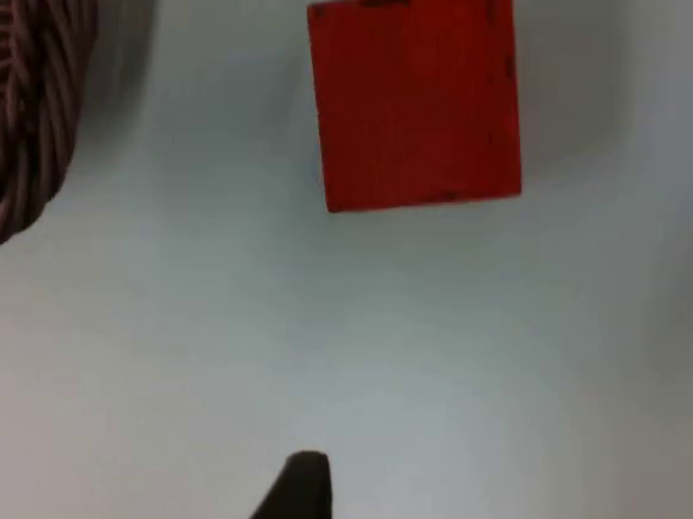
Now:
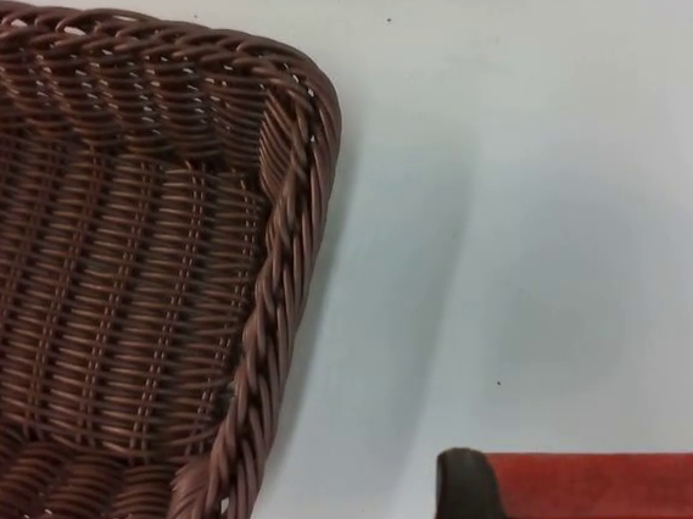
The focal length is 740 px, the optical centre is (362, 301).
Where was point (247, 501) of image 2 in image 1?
[69, 115]
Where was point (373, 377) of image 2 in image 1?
out of view
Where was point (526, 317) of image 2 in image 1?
out of view
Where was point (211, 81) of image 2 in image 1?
out of view
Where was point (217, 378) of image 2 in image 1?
out of view
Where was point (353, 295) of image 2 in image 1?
out of view
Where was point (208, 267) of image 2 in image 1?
out of view
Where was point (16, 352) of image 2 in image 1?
out of view
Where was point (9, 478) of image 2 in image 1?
out of view
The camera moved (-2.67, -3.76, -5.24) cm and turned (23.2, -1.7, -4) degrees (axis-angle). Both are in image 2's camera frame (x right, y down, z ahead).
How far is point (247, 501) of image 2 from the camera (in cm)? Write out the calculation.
Match in image 1: (69, 115)
Lens distortion: small
With the camera's turn undone = (69, 115) rotated by (-23.2, 1.7, 4) degrees = (103, 401)
Disparity in x = 103 - 247 = -144 px
Pixels from centre = 103 - 362 = -259 px
Depth = (focal length · move right - pixels from centre · move ahead) / disparity = (740 · (-2.67) - (-259) · (-5.24)) / (-144) = (-1975.8 - 1357.16) / (-144) = -3332.96 / (-144) = 23.1 cm
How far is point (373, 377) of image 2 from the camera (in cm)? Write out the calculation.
Match in image 1: out of view, so can't triangulate
Depth by eye ≈ 29.8 cm
